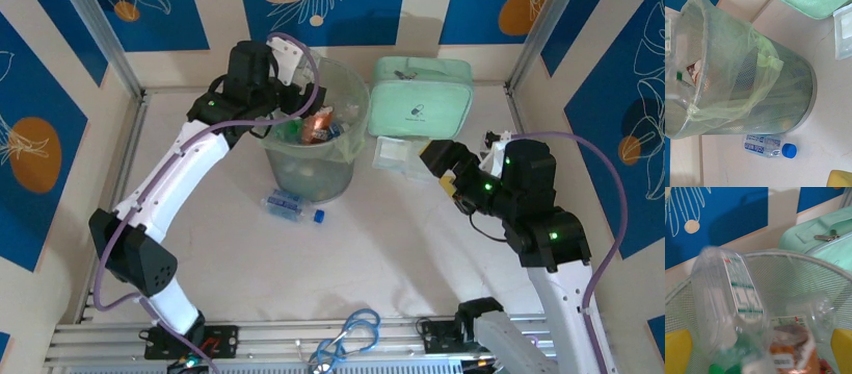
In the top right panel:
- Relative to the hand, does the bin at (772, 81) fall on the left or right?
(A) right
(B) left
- (A)
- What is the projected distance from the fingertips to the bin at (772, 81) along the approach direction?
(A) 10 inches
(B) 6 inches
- (A)
